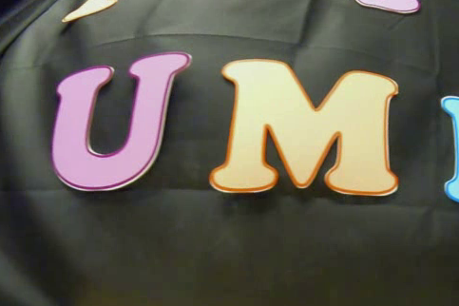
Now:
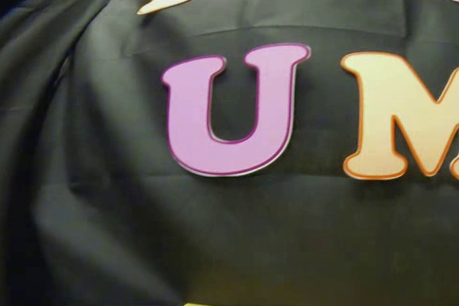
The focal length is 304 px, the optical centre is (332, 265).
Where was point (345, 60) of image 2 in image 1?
[226, 68]
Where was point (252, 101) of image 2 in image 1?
[128, 112]
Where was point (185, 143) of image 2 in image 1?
[65, 156]
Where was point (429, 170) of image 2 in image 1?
[301, 182]
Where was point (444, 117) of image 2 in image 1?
[322, 125]
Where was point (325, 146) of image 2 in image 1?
[194, 158]
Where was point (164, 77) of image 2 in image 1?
[59, 87]
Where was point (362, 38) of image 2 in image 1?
[251, 45]
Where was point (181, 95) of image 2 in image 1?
[68, 106]
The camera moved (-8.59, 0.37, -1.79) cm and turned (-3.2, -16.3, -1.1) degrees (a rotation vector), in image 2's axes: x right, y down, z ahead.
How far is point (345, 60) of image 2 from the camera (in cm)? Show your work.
In image 1: (226, 68)
Lens distortion: too large to triangulate
Depth ≈ 44.8 cm
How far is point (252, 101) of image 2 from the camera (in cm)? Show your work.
In image 1: (128, 112)
Lens distortion: too large to triangulate
Depth ≈ 47.8 cm
